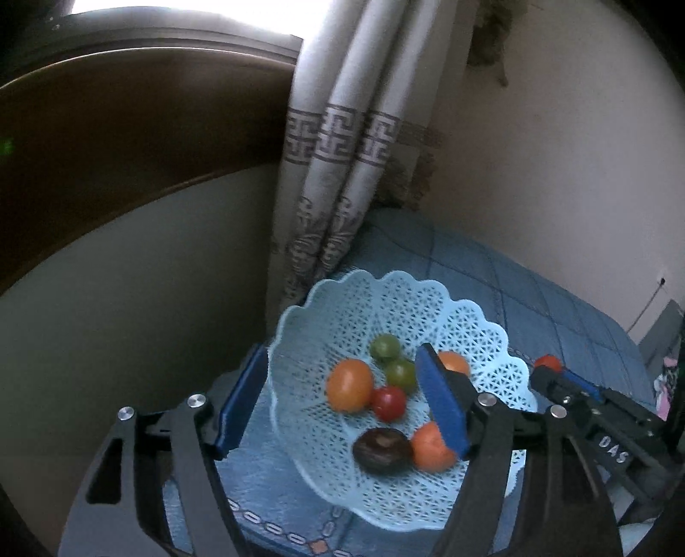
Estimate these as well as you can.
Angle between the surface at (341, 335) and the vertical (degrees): 48
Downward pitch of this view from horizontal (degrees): 39
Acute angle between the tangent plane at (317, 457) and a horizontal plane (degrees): 51
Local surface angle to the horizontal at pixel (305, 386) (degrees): 44
